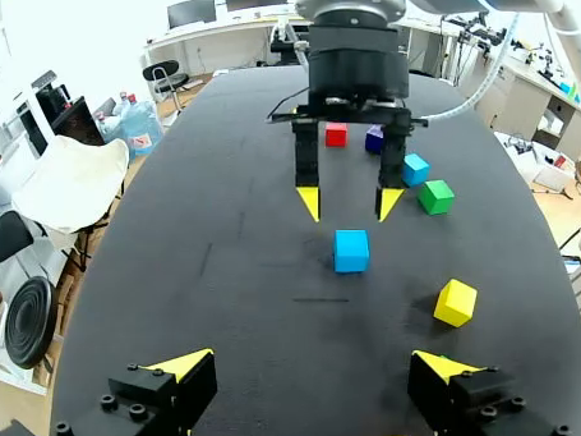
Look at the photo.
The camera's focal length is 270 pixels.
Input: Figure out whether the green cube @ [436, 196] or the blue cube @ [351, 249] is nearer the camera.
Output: blue cube
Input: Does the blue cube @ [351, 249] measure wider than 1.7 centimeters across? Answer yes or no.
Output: Yes.
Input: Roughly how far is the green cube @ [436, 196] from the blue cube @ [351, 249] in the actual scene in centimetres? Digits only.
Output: 13.4
